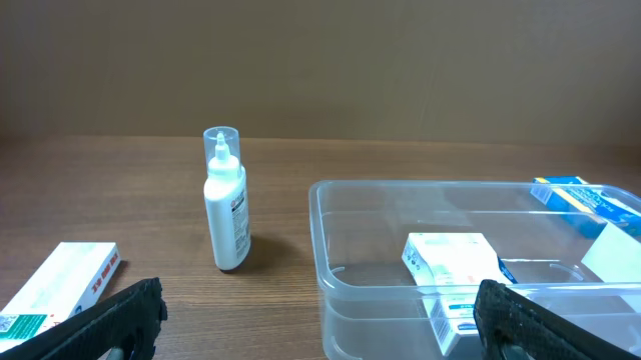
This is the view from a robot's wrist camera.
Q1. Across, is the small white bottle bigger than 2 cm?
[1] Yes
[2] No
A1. 1

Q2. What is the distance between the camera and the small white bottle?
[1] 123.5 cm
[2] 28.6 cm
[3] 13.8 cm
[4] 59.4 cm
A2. 2

